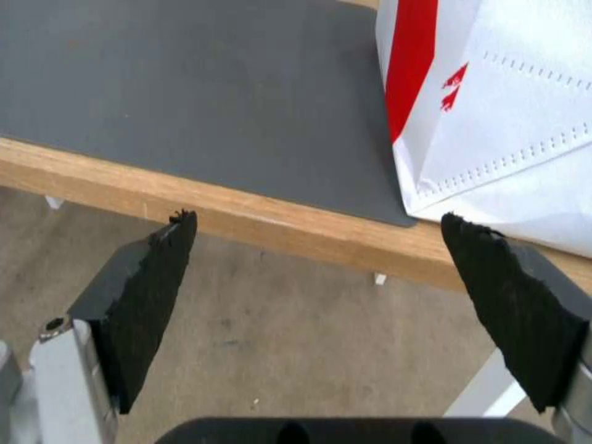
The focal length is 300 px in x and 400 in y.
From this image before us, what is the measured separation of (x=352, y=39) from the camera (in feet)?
1.31

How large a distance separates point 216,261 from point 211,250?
4.8cm

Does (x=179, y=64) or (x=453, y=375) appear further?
(x=453, y=375)

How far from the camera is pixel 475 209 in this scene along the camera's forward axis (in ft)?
0.75

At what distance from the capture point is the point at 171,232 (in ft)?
0.34

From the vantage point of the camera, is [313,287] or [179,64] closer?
[179,64]

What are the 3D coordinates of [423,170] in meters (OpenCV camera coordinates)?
(0.095, -0.030, 0.222)

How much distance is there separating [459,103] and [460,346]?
1.16 meters

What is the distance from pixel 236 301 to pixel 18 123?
89.2 centimetres

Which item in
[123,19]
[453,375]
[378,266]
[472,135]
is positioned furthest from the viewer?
[453,375]

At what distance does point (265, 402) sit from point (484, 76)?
905 mm

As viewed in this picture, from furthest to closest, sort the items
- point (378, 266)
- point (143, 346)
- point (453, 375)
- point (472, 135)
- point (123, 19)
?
point (453, 375)
point (123, 19)
point (378, 266)
point (472, 135)
point (143, 346)

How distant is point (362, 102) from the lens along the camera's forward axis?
0.33 metres

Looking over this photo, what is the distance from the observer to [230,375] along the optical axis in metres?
0.94

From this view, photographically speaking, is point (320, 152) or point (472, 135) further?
point (320, 152)

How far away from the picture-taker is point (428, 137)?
0.21 metres

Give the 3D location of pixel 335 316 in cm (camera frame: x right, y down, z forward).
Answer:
(14.6, 26.1, 112.4)

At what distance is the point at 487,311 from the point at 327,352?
0.99 m

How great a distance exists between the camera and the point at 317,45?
382 millimetres

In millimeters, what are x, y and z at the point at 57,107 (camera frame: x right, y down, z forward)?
(-208, -76, 259)

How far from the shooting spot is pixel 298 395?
94.8cm

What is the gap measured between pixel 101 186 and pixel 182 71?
0.480 ft

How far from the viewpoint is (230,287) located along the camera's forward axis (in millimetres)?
1117
